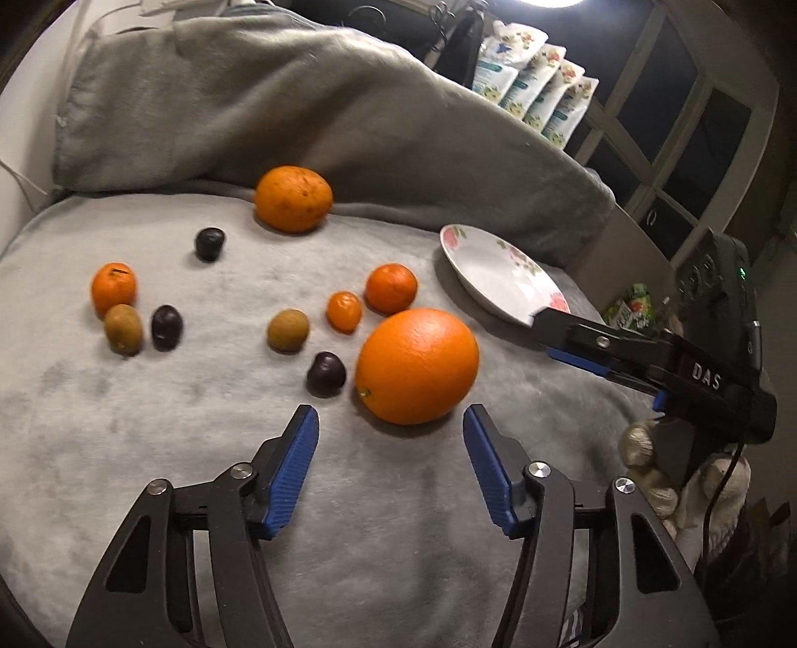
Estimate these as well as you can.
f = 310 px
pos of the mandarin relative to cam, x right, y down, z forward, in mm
(-1, -32, 226)
